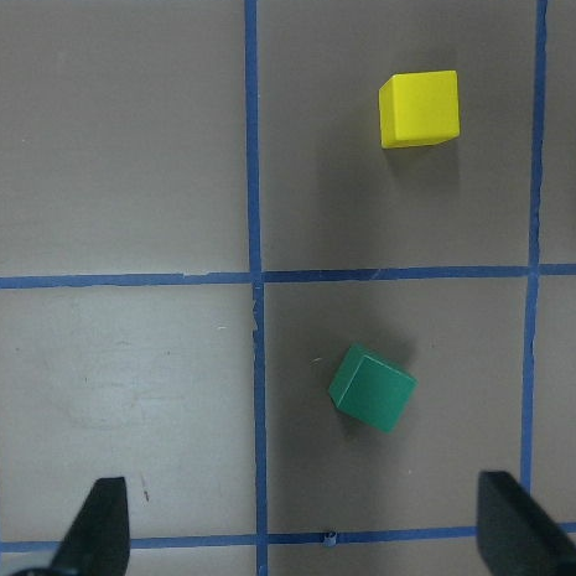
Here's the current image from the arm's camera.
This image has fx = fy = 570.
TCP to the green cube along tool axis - 293 mm
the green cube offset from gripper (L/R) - right: 78 mm
